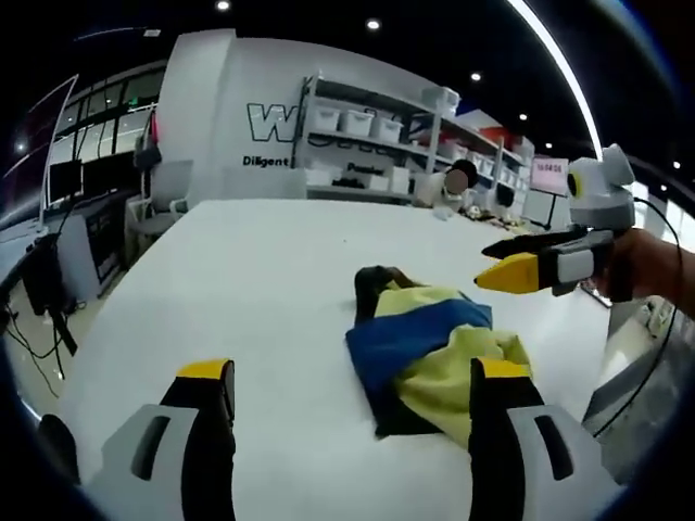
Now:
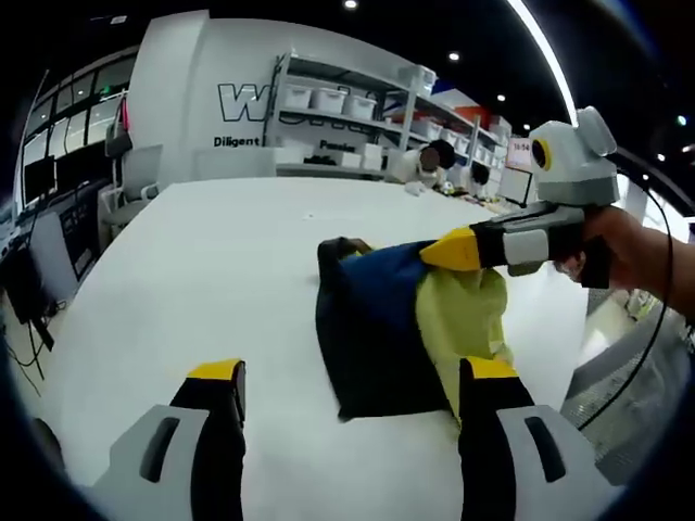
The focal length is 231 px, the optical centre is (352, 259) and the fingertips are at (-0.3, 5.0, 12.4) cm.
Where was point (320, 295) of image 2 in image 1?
[357, 321]
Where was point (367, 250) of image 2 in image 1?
[403, 278]
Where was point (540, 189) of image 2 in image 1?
[572, 214]
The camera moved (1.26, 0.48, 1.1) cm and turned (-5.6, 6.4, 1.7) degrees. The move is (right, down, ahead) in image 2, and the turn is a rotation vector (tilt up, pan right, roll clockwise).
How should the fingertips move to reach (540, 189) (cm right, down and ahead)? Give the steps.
Same point in image 1: (572, 214)
Lens distortion: too large to triangulate
Depth ≈ 14.6 cm
Right of the camera ≈ 16.5 cm
Down from the camera ≈ -6.2 cm
Offset = (right, down, depth) − fingertips = (16.5, -6.2, 14.6) − (-0.3, 5.0, 12.4) = (16.8, -11.2, 2.2) cm
Between the fingers? no
